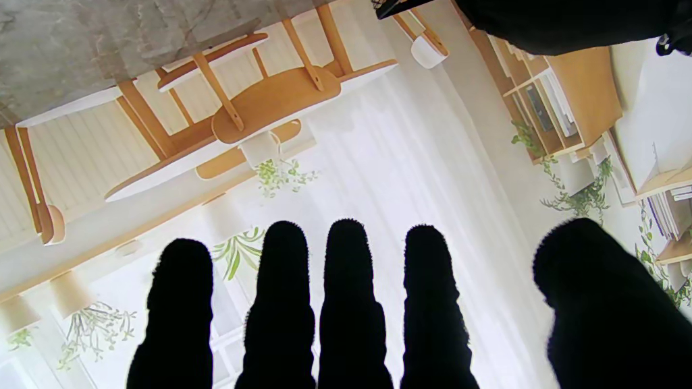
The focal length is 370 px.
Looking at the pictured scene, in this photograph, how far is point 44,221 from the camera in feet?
1.486

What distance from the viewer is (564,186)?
57.3 cm

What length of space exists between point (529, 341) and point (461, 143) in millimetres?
312

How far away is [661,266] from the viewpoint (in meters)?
0.668

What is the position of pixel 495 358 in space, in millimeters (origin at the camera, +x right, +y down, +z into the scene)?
(217, 238, 513)

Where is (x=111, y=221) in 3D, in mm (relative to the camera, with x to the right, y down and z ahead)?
(-292, 34, 467)

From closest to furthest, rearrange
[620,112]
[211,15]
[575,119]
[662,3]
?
[662,3], [211,15], [575,119], [620,112]

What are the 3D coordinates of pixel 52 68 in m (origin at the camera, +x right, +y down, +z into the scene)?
(-0.271, -0.116, 0.352)

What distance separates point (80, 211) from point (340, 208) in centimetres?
32.1

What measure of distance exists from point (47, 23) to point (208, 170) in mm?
228

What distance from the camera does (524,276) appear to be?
21.16 inches

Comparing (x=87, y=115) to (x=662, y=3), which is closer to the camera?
(x=662, y=3)

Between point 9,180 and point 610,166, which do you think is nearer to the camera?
point 9,180

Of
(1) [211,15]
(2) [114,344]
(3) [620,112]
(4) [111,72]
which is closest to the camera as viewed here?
(1) [211,15]

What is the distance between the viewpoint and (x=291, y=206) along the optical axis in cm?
48.2

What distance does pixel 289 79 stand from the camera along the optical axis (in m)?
0.501

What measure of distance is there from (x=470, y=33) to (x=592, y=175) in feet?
1.006

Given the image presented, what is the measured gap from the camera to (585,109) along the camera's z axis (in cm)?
60.3

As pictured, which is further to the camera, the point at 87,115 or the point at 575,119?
the point at 575,119

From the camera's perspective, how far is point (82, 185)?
463 mm

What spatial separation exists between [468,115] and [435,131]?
0.202 ft

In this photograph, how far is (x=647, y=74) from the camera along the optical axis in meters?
0.675

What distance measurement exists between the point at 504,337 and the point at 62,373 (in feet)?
1.897
